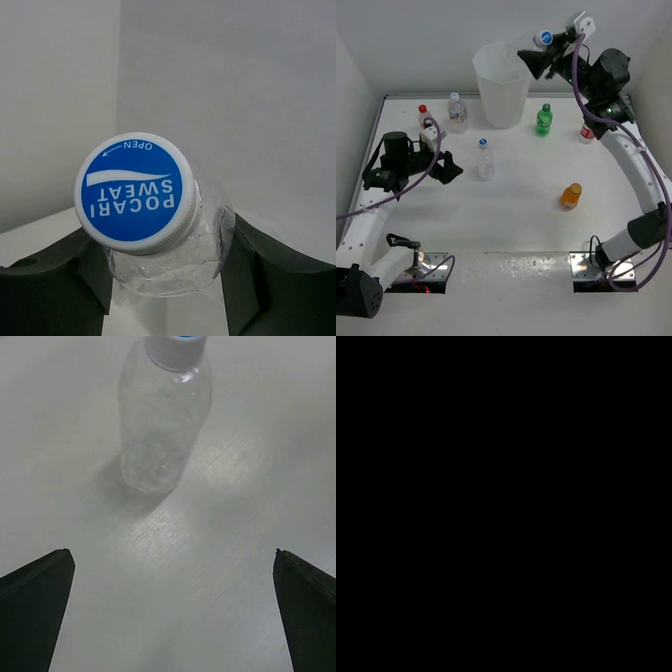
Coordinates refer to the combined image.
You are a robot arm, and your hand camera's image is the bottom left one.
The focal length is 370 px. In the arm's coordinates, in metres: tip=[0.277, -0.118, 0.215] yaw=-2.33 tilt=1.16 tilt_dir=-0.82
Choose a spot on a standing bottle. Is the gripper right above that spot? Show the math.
Standing bottle: at (164, 410)
Going straight down, the gripper lands at: (149, 596)
Error right in the picture: about 0.002 m
Error up in the picture: about 0.100 m
Picture right, in the arm's axes = (cos(yaw), sin(yaw)) = (cos(-2.33), sin(-2.33)) = (-0.688, -0.725)
Picture up, in the arm's axes = (-sin(yaw), cos(yaw)) = (0.725, -0.688)
Move = error right * picture right + error up * picture up = 0.002 * (-0.688, -0.725) + 0.100 * (0.725, -0.688) = (0.071, -0.070) m
New position = tip + move = (0.277, -0.118) + (0.071, -0.070) = (0.348, -0.188) m
Length of the move = sqrt(0.071^2 + (-0.070)^2) = 0.100 m
Lined up (within 0.02 m)? 0.100 >= 0.02, so no
